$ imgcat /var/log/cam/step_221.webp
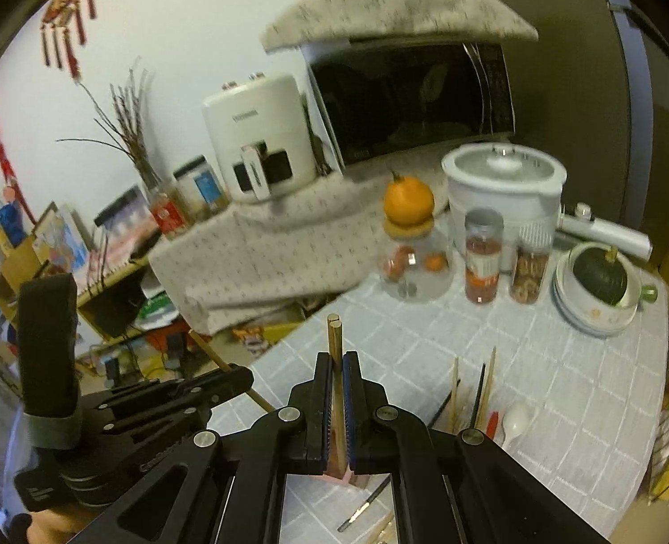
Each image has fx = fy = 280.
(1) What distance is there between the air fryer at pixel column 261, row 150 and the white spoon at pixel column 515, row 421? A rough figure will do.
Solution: ~65 centimetres
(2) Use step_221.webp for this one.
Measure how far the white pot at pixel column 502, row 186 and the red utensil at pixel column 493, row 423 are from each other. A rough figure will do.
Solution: Somewhere around 32 centimetres.
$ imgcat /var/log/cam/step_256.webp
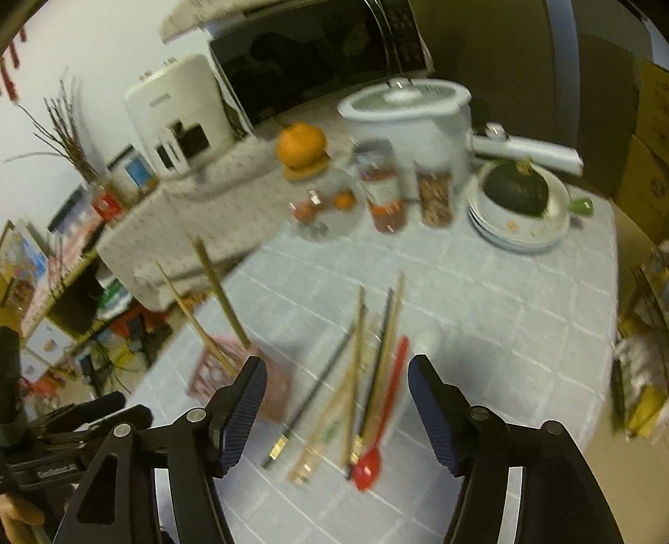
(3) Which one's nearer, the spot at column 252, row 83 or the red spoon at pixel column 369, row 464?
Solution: Should be the red spoon at pixel column 369, row 464.
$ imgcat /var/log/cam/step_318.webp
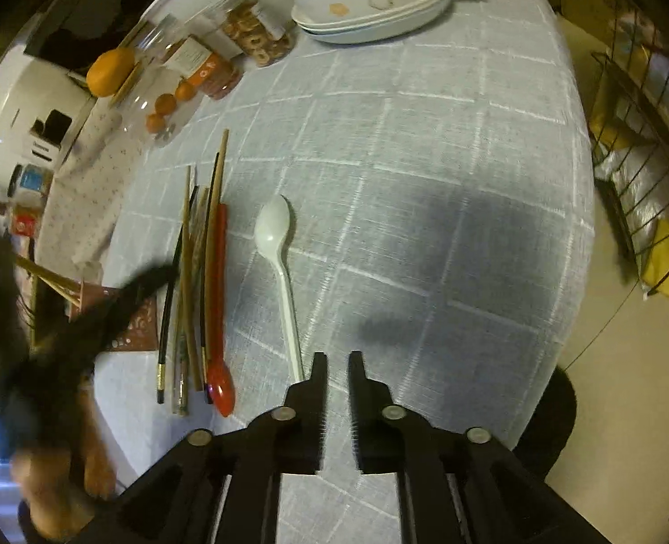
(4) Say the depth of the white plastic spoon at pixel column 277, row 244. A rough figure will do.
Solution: About 19 centimetres.
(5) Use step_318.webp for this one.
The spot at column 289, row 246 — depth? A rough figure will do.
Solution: The camera is 20 centimetres from the spot at column 289, row 246.
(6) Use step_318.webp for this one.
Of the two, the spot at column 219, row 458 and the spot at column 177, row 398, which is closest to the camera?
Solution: Pretty sure it's the spot at column 219, row 458.
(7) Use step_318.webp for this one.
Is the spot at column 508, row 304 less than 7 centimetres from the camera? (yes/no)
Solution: no
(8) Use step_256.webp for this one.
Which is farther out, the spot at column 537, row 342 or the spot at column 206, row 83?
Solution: The spot at column 206, row 83 is more distant.
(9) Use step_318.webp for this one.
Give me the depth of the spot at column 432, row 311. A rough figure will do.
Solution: I'd estimate 15 centimetres.
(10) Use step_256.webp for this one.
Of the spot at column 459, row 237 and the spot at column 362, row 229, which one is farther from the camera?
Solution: The spot at column 362, row 229 sits farther back.
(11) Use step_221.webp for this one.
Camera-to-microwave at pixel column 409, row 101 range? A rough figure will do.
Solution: Estimated at 46 centimetres.
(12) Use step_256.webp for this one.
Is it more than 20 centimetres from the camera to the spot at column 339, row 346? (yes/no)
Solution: yes
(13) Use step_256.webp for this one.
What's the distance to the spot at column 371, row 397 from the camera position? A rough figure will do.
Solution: It's 28 centimetres away.
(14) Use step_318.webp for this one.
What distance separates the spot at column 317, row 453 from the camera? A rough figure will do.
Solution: I'd say 6 centimetres.
